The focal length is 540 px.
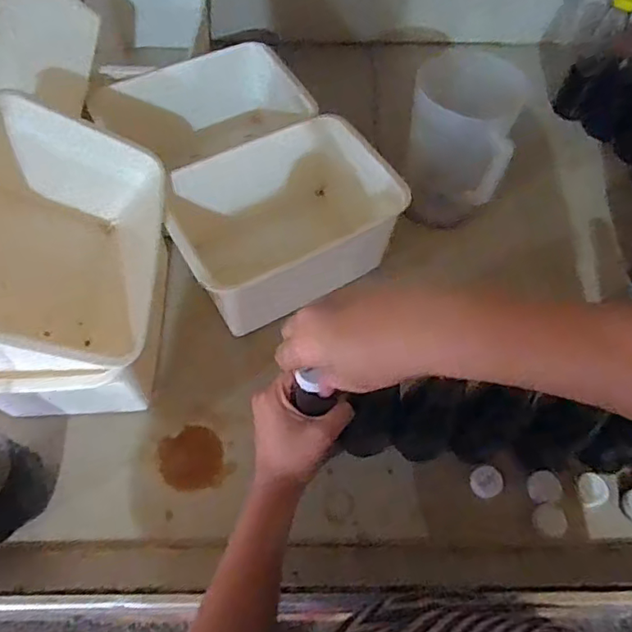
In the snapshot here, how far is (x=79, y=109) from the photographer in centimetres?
68.9

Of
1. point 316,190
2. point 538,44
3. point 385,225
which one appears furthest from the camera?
point 538,44

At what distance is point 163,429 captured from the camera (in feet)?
2.081

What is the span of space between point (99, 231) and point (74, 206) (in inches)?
2.02

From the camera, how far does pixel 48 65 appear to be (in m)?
0.644

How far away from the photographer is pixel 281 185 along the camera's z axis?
0.735 meters

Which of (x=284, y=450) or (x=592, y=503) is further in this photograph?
(x=592, y=503)

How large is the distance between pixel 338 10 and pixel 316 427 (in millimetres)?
765

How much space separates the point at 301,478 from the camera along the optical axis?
48.5 centimetres

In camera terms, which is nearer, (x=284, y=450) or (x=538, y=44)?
(x=284, y=450)

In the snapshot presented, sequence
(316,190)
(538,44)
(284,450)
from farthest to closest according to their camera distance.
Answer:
(538,44) → (316,190) → (284,450)

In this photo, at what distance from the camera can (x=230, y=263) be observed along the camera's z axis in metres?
0.752

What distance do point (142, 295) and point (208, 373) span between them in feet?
0.553

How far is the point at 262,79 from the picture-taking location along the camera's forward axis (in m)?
0.800

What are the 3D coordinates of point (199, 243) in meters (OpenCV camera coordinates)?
(-0.158, -0.100, 0.725)

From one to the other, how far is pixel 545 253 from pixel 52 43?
0.710 metres

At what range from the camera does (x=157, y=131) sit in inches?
31.72

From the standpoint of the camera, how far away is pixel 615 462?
636 millimetres

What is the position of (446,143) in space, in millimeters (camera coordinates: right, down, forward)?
(162, -217, 669)

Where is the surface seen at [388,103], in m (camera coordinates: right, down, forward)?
(0.126, -0.376, 0.935)

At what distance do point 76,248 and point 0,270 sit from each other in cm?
9.3

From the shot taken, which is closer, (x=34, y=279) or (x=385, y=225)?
(x=34, y=279)

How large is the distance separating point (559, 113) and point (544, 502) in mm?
650
